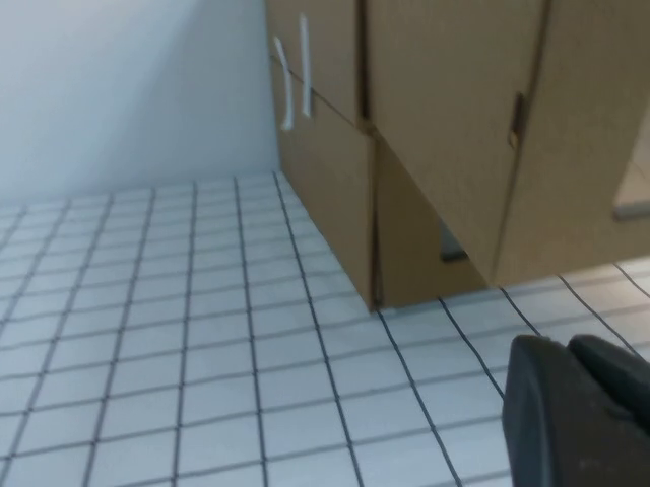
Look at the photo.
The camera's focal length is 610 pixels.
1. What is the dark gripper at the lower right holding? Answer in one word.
Nothing
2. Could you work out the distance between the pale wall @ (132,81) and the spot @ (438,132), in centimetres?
49.1
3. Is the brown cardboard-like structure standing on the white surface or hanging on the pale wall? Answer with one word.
Standing
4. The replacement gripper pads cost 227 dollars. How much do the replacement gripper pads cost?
The replacement gripper pads cost 227 dollars.
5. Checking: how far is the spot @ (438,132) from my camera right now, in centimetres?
28.3
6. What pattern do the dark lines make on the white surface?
A grid of squares
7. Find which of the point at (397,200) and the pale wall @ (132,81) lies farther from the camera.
pale wall @ (132,81)
